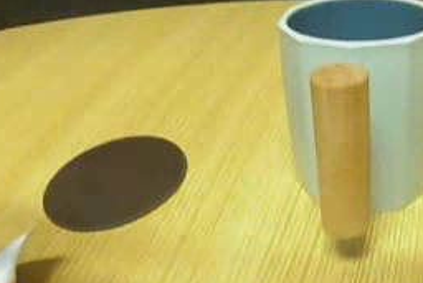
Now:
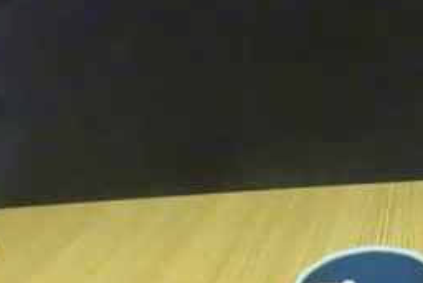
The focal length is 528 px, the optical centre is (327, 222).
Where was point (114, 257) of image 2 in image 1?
[82, 59]
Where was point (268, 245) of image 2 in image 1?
[246, 42]
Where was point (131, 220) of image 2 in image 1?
[101, 30]
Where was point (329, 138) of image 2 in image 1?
out of view
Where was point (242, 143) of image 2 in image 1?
out of view
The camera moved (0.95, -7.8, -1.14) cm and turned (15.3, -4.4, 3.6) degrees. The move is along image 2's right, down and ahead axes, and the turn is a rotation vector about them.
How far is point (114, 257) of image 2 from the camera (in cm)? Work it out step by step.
In image 1: (82, 59)
Lens distortion: too large to triangulate
Depth ≈ 51.0 cm
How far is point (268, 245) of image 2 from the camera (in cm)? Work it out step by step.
In image 1: (246, 42)
Lens distortion: too large to triangulate
Depth ≈ 48.8 cm
